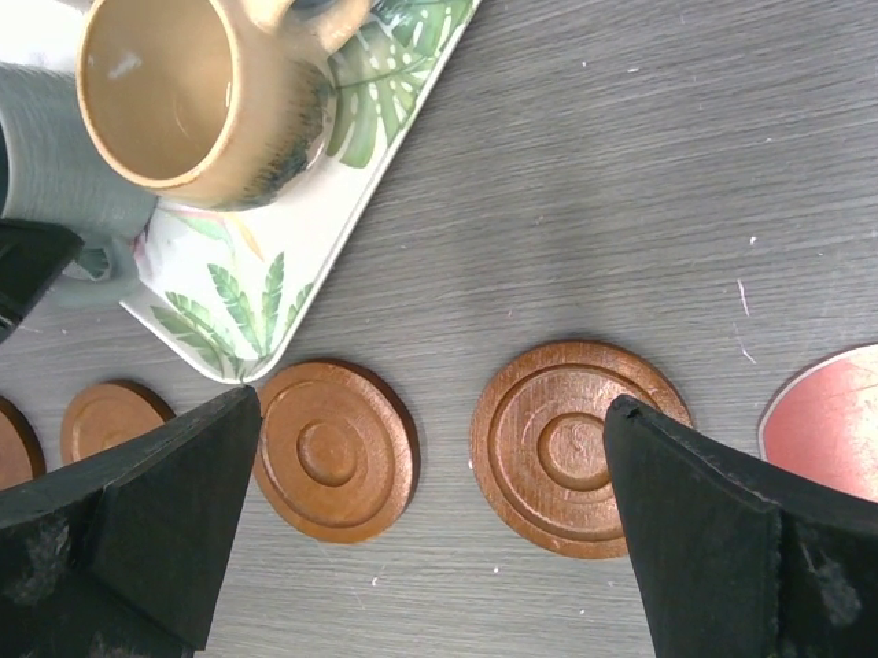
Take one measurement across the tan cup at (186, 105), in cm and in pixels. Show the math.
Actual size ≈ 10.7 cm
Endpoints: (80, 105), (334, 105)
Size in the image = 334 − 80 = 254 px
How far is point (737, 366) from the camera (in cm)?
26.5
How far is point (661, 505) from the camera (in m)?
0.111
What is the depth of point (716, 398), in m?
0.270
